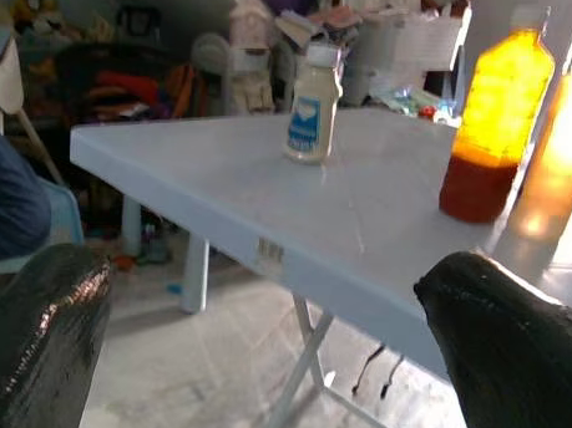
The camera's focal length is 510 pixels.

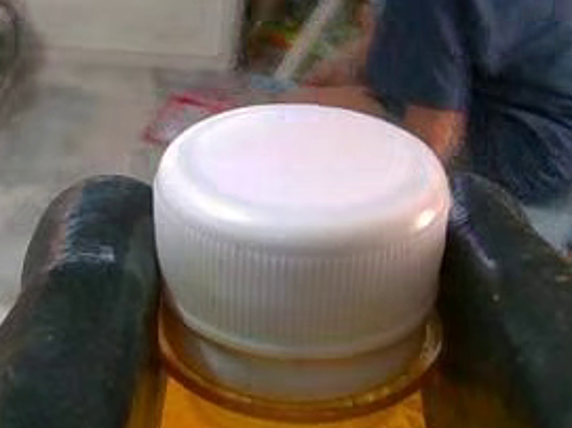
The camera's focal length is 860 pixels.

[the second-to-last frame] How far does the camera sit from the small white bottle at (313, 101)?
roughly 24 inches
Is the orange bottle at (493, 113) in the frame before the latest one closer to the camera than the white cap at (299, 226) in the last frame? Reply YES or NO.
NO
